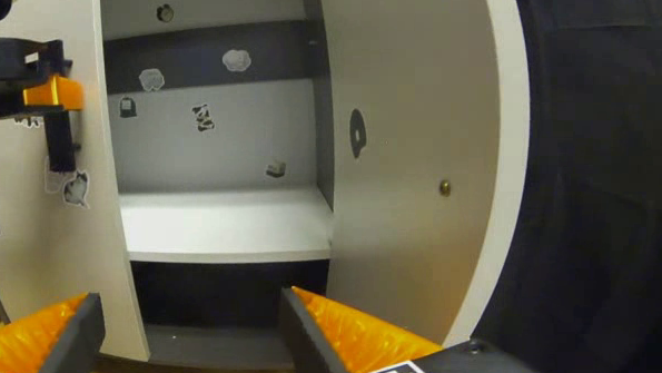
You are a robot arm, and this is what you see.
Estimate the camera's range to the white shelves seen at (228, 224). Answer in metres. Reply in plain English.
Around 0.475m.
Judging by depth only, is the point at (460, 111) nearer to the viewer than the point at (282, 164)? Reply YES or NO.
YES
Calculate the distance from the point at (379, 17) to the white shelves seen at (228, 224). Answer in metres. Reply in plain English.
Roughly 0.372m in a straight line.
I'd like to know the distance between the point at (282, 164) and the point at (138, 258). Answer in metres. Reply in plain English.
About 0.337m.
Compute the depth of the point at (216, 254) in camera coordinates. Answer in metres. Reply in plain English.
About 0.392m from the camera.
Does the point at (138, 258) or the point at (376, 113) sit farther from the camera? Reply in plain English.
The point at (138, 258), it's more distant.
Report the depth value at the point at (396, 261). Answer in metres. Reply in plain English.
It's roughly 0.218m from the lens.
